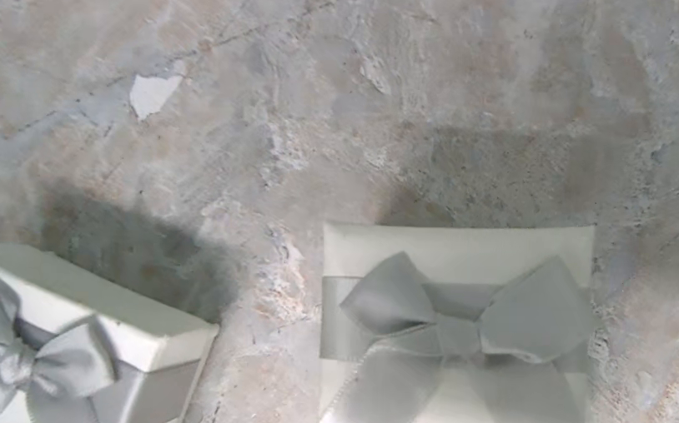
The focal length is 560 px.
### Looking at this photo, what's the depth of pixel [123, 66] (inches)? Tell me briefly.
The distance between the lens and pixel [123, 66] is 9.4 in.

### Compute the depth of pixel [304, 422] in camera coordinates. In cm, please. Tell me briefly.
The camera sees pixel [304, 422] at a depth of 20.8 cm.

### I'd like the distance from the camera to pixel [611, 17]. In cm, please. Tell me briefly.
The z-distance from the camera to pixel [611, 17] is 19.2 cm.

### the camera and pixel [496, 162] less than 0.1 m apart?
no

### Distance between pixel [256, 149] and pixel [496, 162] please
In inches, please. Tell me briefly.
The Euclidean distance from pixel [256, 149] to pixel [496, 162] measures 3.5 in.

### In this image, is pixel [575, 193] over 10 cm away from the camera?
yes

